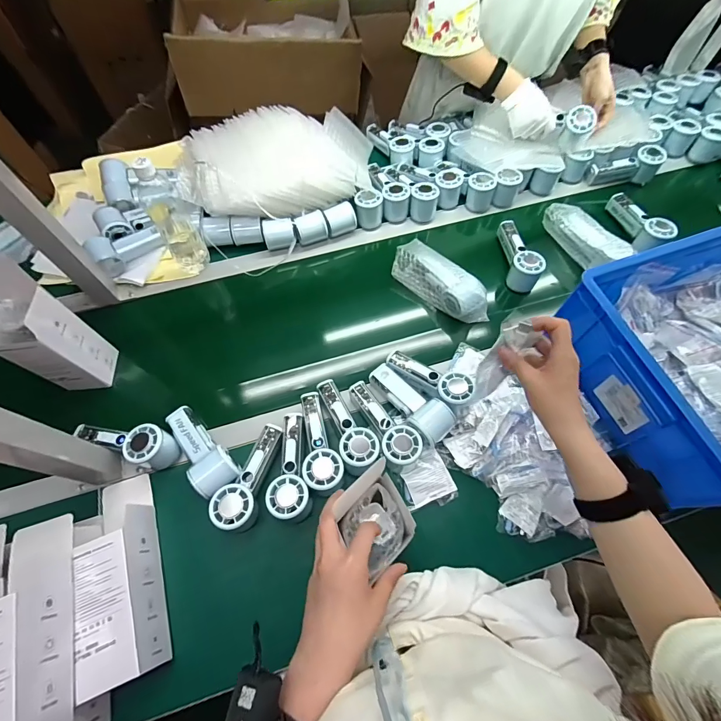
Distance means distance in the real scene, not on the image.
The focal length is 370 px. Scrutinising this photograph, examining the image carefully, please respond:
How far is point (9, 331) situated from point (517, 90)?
3.155 ft

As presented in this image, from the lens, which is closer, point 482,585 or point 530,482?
point 482,585

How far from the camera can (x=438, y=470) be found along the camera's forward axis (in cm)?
57.3

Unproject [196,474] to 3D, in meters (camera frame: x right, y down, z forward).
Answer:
(-0.232, 0.162, 0.530)

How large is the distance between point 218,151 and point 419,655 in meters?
0.818

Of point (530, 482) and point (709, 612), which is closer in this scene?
point (709, 612)

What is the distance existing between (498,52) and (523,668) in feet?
3.238

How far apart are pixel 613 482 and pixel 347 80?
1260 millimetres

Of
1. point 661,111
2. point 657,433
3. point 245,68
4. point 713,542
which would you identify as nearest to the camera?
point 657,433

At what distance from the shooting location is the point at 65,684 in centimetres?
39.8

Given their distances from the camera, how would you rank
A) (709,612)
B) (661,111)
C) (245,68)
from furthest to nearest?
1. (245,68)
2. (661,111)
3. (709,612)

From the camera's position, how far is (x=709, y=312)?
0.596 meters

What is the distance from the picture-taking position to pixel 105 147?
1.436 m

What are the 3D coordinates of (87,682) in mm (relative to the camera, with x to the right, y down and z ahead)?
(-303, 356, 414)

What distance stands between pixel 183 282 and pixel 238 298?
141mm

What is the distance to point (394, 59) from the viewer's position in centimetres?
145.9

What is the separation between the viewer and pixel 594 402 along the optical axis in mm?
616

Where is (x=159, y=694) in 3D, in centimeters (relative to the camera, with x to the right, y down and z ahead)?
(-24.8, 41.2, 46.1)

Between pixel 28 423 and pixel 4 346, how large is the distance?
0.185m

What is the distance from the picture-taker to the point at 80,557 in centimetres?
46.9

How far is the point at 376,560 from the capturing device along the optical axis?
0.401 m

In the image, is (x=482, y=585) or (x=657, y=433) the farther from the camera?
(x=657, y=433)

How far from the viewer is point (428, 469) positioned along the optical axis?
0.572 m
